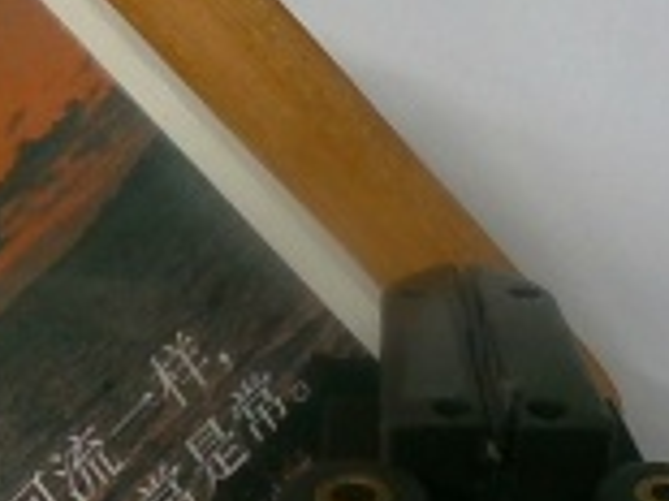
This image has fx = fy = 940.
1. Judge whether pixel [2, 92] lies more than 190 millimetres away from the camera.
Nope.
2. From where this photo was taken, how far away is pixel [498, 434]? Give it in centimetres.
7.6 centimetres.
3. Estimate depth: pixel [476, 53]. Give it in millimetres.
173 millimetres.
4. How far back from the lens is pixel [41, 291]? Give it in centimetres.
9.8 centimetres.
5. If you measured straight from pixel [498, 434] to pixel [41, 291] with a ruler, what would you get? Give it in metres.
0.050 metres.
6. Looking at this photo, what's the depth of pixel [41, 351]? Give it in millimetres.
96 millimetres.
